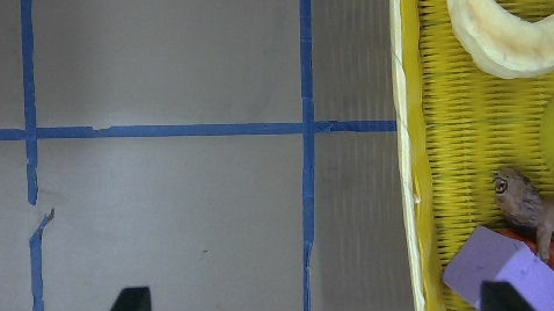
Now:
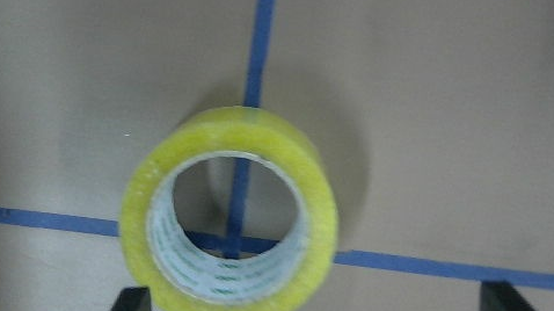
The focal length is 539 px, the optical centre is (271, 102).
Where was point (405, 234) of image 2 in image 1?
[145, 110]
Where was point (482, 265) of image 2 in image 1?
[201, 123]
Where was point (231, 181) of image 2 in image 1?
[23, 91]
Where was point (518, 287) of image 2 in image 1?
[229, 135]
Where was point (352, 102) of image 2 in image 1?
[93, 25]
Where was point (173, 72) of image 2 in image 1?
out of view
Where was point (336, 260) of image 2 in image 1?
[103, 135]
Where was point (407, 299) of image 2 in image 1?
[156, 156]
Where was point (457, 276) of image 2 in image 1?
[186, 134]
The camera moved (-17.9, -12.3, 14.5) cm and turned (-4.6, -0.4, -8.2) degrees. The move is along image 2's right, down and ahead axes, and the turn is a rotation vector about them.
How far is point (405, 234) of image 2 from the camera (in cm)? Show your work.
Same point in image 1: (145, 110)
Lens distortion: small
Without the rotation = (145, 110) rotated by (4.6, 0.4, 8.2) degrees = (152, 49)
Parallax in x = 152 - 405 = -253 px
Pixels from centre = 152 - 271 = -119 px
Depth = (focal length · move right - pixels from centre · move ahead) / parallax = (539 · (-17.9) - (-119) · 14.5) / (-253) = (-9648.1 - (-1725.5)) / (-253) = -7922.6 / (-253) = 31.3 cm
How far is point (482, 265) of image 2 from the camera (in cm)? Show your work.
Same point in image 1: (201, 123)
Lens distortion: small
Without the rotation = (201, 123) rotated by (4.6, 0.4, 8.2) degrees = (206, 70)
Parallax in x = 206 - 482 = -276 px
Pixels from centre = 206 - 271 = -65 px
Depth = (focal length · move right - pixels from centre · move ahead) / parallax = (539 · (-17.9) - (-65) · 14.5) / (-276) = (-9648.1 - (-942.5)) / (-276) = -8705.6 / (-276) = 31.5 cm
